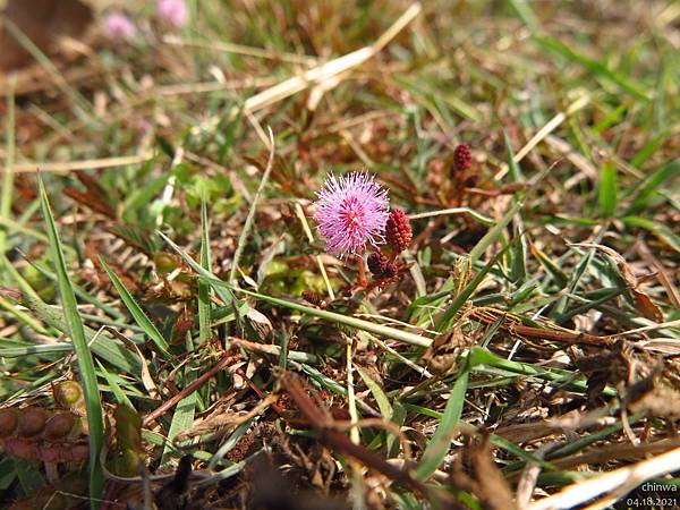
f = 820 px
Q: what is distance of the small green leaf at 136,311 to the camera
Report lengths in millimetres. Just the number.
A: 172
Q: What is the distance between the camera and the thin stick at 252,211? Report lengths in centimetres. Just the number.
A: 17.9
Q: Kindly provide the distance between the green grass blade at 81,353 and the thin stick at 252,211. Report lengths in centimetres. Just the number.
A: 4.7
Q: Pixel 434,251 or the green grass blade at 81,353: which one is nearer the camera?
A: green grass blade at 81,353
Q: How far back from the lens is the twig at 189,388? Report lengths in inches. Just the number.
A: 6.4
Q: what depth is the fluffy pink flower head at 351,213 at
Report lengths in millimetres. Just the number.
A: 163
